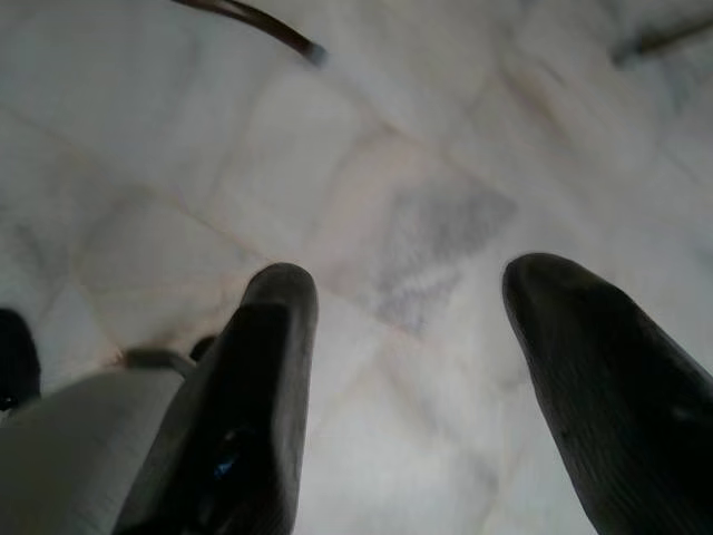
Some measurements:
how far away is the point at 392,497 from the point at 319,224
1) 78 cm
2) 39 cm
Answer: 2
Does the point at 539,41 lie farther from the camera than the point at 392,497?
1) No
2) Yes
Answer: 2
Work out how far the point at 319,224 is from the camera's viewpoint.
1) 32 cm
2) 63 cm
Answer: 2
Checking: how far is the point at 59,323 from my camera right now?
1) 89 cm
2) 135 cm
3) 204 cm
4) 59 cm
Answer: 4
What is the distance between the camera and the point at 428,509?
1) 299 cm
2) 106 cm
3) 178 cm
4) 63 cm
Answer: 4
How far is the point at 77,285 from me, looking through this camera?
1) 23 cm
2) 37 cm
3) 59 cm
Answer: 3
